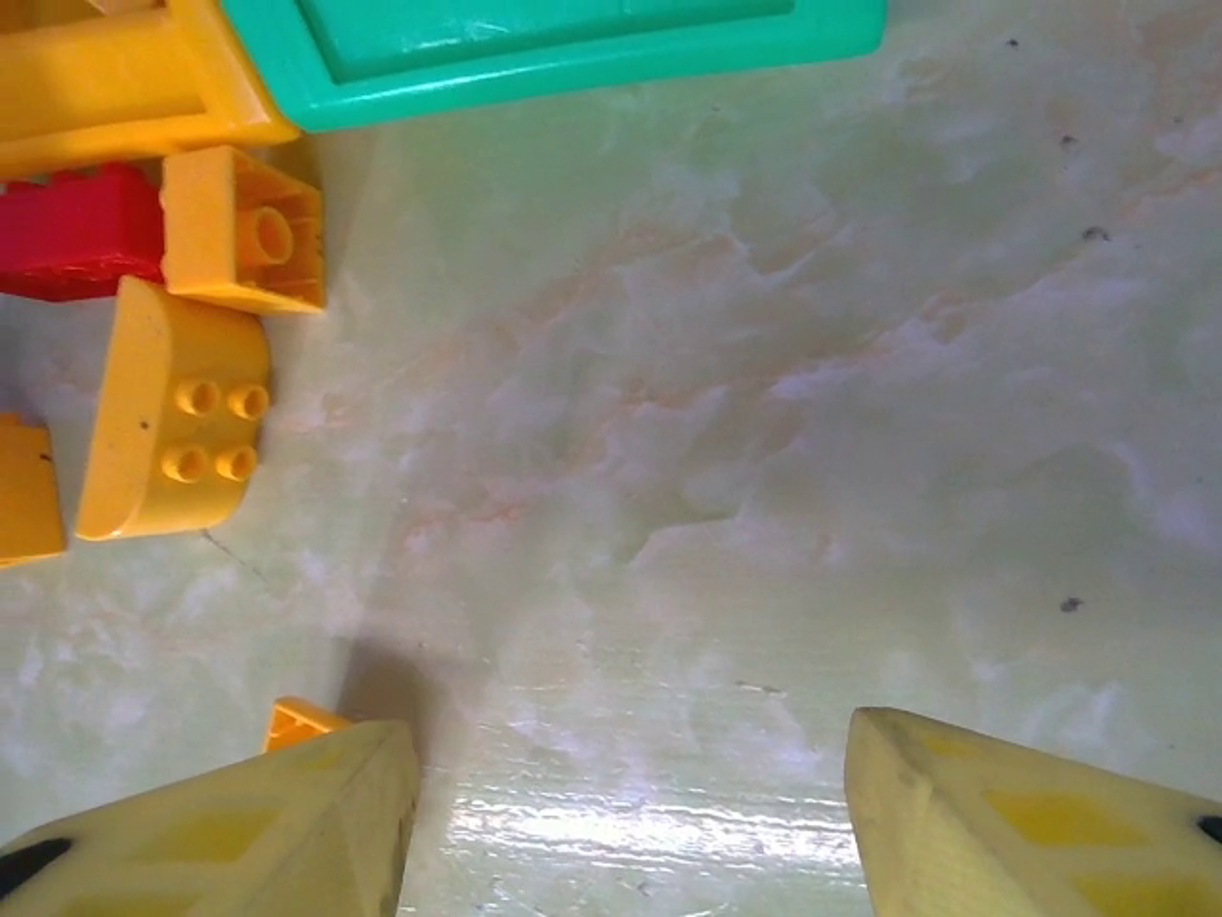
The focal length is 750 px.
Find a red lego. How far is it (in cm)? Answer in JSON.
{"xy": [83, 230], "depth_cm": 17.5}
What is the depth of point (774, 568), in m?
0.161
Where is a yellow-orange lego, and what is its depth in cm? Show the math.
Position in the image: (184, 400)
Endpoints: (160, 531), (200, 305)
Size in pixels = sqrt((200 - 160)**2 + (531 - 305)**2) = 230 px
Real size ~ 5.6 cm
Distance = focal length * real size / size in pixels = 750 * 5.6 / 230 = 18.3 cm
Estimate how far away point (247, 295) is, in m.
0.173
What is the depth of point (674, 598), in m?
0.167
